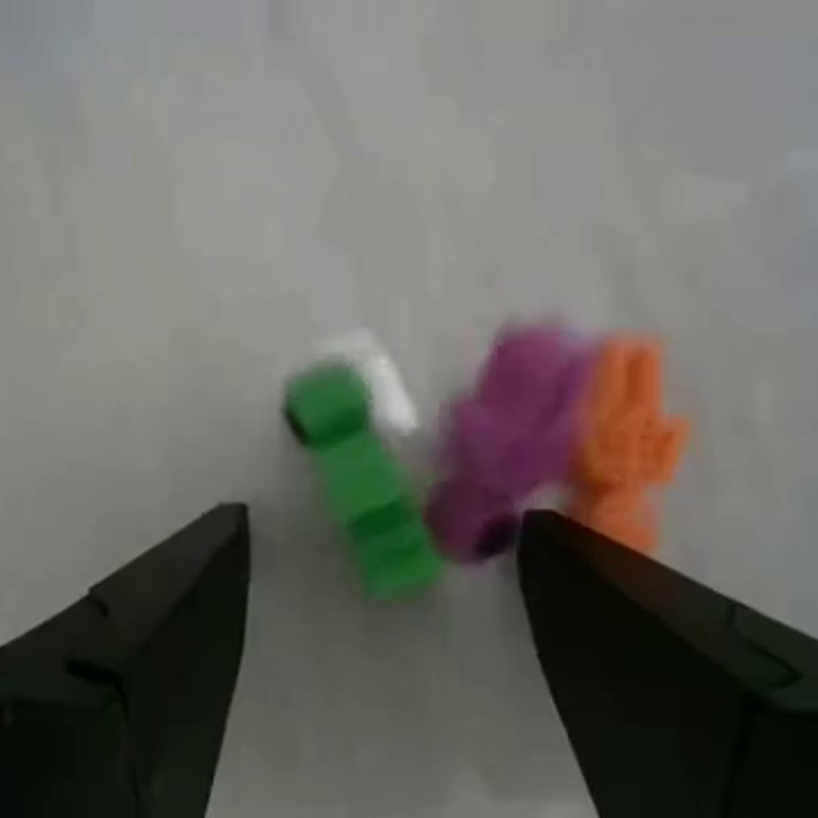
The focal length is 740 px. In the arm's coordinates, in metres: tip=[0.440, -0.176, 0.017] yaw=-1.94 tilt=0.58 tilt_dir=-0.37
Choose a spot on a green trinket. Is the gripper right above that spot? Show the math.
Green trinket: at (357, 480)
Spot straight below the gripper: (386, 537)
Gap right in the image ≈ -0.005 m
Gap up in the image ≈ 0.007 m
Image right, in the arm's axes = (cos(yaw), sin(yaw)) = (cos(-1.94), sin(-1.94)) = (-0.361, -0.933)
Image up, in the arm's axes = (-sin(yaw), cos(yaw)) = (0.933, -0.361)
Move = gap right × image right + gap up × image up = -0.005 × (-0.361, -0.933) + 0.007 × (0.933, -0.361) = (0.008, 0.002) m
Target = tip + move = (0.440, -0.176) + (0.008, 0.002) = (0.448, -0.174) m
Length of the move = √(0.008² + 0.002²) = 0.008 m
Lined up (within 0.02 m)? 0.008 < 0.02, so yes
